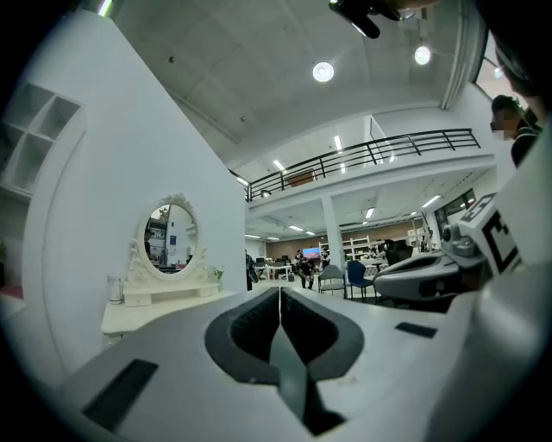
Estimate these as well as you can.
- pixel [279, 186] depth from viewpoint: 404 cm
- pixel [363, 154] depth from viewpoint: 305 cm
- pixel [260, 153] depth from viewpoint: 471 cm
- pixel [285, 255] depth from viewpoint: 612 cm
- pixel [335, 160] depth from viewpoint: 351 cm
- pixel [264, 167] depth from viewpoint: 597 cm
